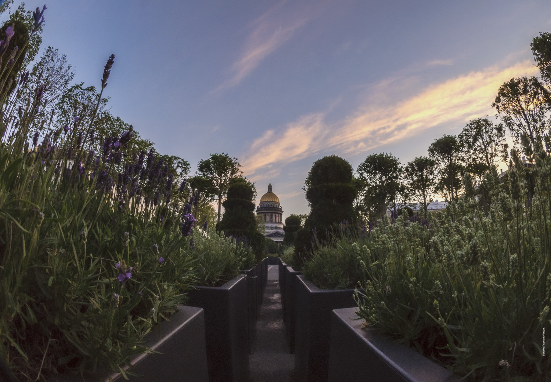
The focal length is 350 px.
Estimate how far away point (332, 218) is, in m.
4.039
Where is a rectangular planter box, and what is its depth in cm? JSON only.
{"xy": [290, 306], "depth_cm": 305.2}
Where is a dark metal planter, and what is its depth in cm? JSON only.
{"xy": [251, 304], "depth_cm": 313.5}
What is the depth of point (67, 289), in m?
1.208
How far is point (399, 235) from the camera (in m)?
1.631
